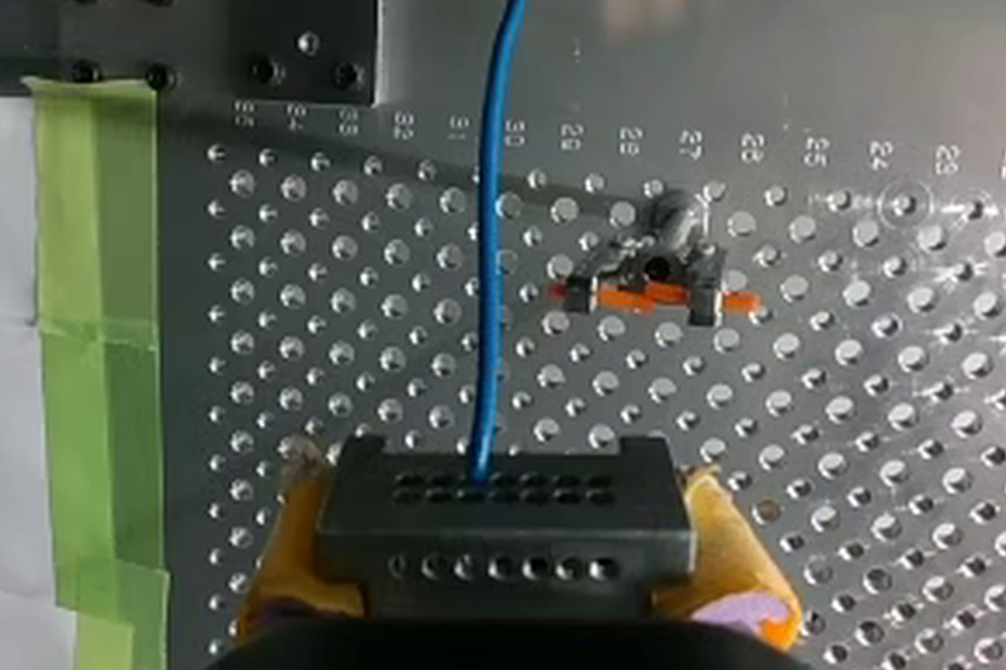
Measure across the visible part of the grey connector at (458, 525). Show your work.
Real size ≈ 4.4 cm
Edges: (320, 525), (688, 525)
Size in pixels = 688 − 320 = 368 px
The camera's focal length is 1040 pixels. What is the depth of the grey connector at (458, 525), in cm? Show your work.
Distance = focal length × real size / size in pixels = 1040 × 4.4 / 368 = 12.4 cm
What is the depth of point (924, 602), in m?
0.368
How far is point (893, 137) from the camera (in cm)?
33.6
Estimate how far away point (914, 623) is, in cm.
37.0
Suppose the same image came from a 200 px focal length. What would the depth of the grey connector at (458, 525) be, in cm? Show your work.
Distance = focal length × real size / size in pixels = 200 × 4.4 / 368 = 2.4 cm
